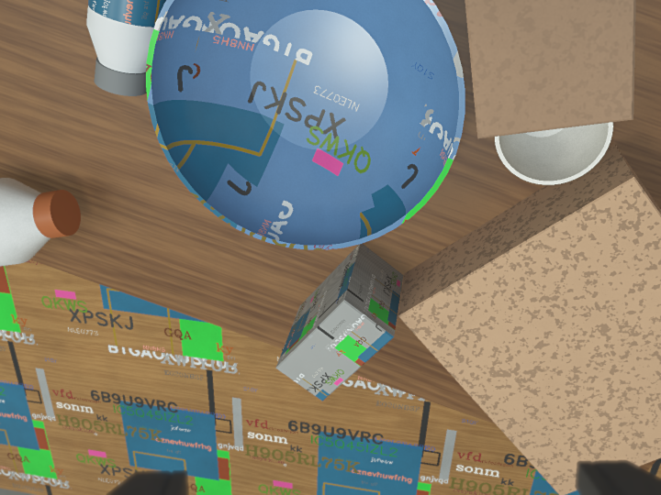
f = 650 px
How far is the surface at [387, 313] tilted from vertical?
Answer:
0°.
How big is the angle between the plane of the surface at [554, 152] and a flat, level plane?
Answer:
75°.
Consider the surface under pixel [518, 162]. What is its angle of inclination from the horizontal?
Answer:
83°.
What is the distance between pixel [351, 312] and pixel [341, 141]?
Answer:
102 mm.
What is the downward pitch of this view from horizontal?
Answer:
60°.
